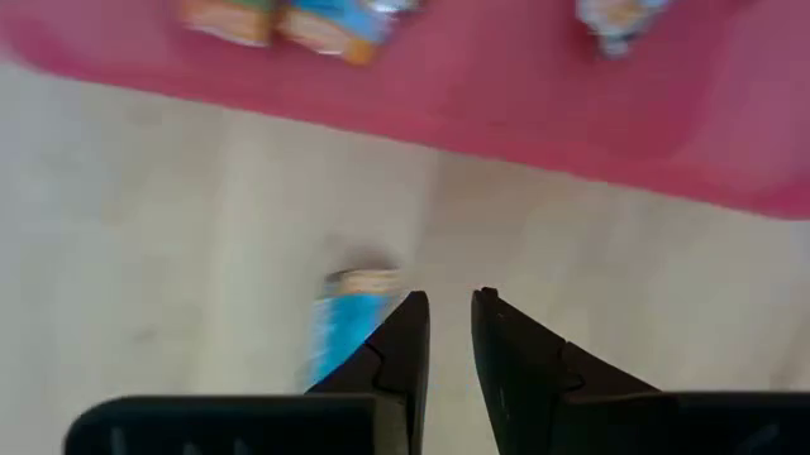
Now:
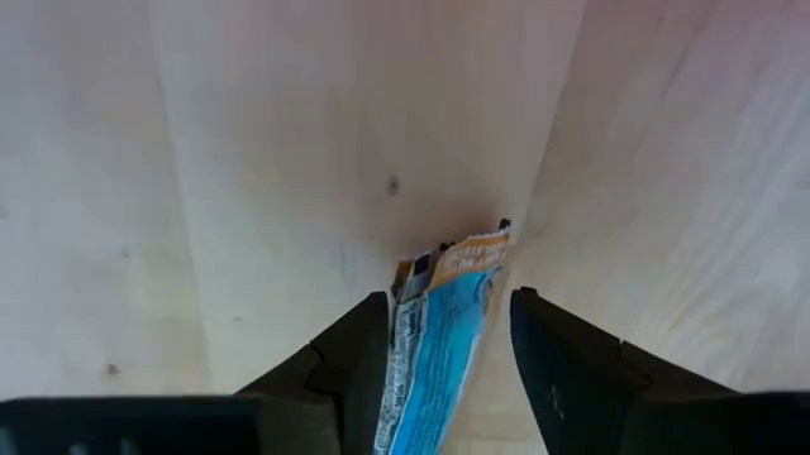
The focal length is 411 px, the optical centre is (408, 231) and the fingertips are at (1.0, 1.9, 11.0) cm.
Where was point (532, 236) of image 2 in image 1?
[416, 271]
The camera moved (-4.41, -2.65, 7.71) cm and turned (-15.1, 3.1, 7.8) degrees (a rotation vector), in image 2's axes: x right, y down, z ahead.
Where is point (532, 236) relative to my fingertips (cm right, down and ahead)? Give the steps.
Same point in image 1: (416, 271)
Lens distortion: small
With the camera's turn undone = (416, 271) rotated by (15.1, -3.1, -7.8) degrees = (392, 162)
Shift in x = 392 - 532 = -140 px
Pixels from centre = 392 - 408 = -16 px
Depth = (focal length * move right - pixels from centre * move ahead) / shift = (411 * (-4.41) - (-16) * 7.71) / (-140) = (-1812.51 - (-123.36)) / (-140) = -1689.15 / (-140) = 12.1 cm
Right of the camera = (x - centre x) * depth / focal length = (532 - 408) * 12.1 / 411 = 3.7 cm
Down from the camera = (y - centre y) * depth / focal length = (236 - 231) * 12.1 / 411 = 0.1 cm
From the fingertips = (right, down, depth) - fingertips = (3.7, 0.1, 12.1) - (1.0, 1.9, 11.0) = (2.7, -1.8, 1.1) cm
Between the fingers? no
